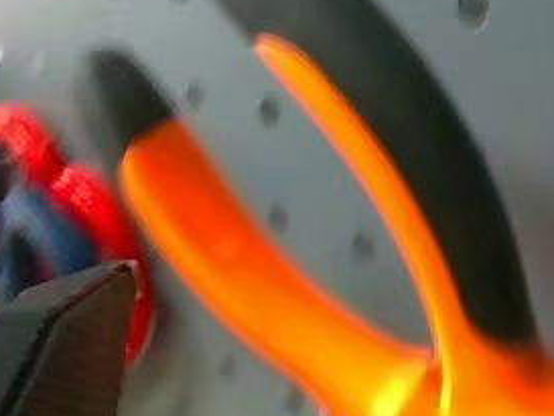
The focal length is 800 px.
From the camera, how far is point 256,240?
0.451 feet

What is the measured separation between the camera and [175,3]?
0.600ft

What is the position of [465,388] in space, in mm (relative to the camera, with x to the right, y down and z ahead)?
(28, 27, 117)

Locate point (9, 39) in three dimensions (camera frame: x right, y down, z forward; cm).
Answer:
(-8.0, -5.0, 24.3)

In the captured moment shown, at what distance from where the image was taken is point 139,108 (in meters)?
0.129

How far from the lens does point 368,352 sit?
134 mm

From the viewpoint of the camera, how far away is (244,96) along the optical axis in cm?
17.6

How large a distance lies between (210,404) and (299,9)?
15.5 centimetres

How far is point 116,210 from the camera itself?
0.227 metres

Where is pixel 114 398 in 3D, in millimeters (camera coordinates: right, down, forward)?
(-19, 23, 95)

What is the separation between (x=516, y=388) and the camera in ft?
0.379

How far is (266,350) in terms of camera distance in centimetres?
13.7

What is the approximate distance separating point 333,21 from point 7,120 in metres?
0.178

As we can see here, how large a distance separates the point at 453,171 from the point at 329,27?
0.024 meters

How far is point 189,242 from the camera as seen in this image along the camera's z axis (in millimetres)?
132
